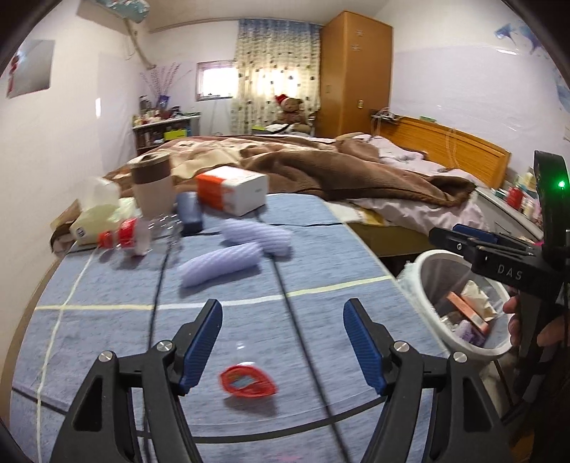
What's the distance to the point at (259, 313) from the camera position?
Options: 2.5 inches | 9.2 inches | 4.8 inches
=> 9.2 inches
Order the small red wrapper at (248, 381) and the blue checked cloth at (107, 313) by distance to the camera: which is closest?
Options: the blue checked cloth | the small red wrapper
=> the small red wrapper
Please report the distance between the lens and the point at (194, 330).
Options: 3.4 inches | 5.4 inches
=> 3.4 inches
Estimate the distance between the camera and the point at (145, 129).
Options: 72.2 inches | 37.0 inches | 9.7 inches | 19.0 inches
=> 72.2 inches
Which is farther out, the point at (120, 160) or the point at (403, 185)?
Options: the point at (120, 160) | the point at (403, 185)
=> the point at (120, 160)
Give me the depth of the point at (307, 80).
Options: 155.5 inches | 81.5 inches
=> 81.5 inches
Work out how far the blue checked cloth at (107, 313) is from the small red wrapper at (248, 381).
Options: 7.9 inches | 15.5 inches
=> 7.9 inches
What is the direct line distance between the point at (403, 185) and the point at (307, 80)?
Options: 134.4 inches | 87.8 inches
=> 87.8 inches
